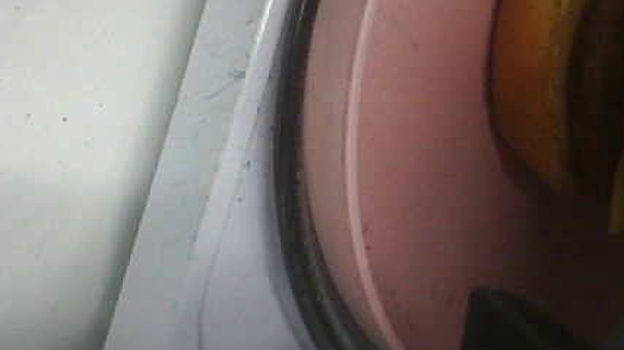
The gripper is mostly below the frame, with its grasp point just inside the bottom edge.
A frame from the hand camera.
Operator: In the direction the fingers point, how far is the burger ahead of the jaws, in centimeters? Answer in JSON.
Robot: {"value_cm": 10.7}
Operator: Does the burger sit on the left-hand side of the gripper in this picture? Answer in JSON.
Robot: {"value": false}
